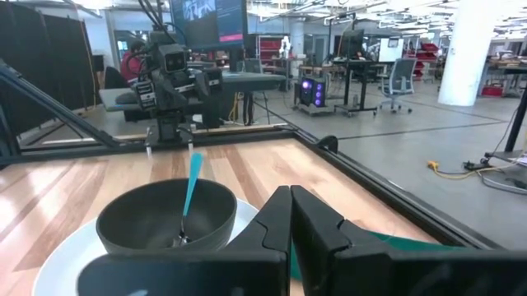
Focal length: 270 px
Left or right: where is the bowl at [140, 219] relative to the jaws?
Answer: Left
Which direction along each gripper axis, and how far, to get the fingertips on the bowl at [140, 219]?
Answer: Left by 16.9cm, down by 14.7cm, forward by 19.0cm
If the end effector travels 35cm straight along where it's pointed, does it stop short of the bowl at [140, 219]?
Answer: No
